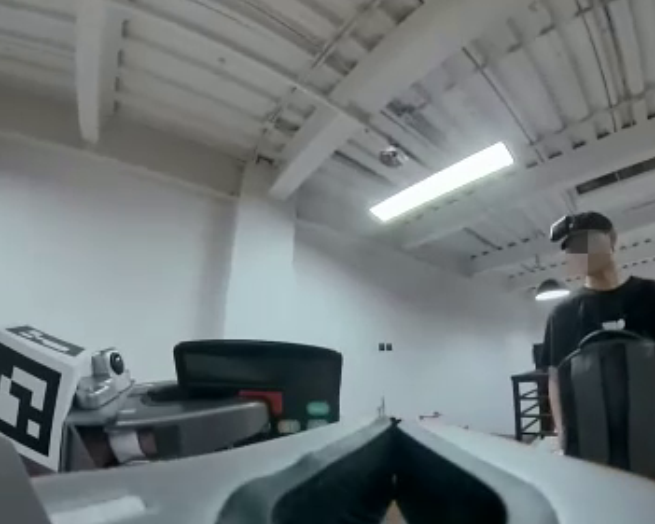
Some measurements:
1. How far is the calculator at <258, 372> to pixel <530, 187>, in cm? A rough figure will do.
295
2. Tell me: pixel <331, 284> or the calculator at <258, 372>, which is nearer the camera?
calculator at <258, 372>
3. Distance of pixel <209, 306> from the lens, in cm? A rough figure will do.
232
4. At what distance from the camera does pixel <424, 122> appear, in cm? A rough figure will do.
205
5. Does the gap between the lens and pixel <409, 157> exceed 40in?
yep
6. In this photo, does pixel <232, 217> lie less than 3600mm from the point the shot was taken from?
yep
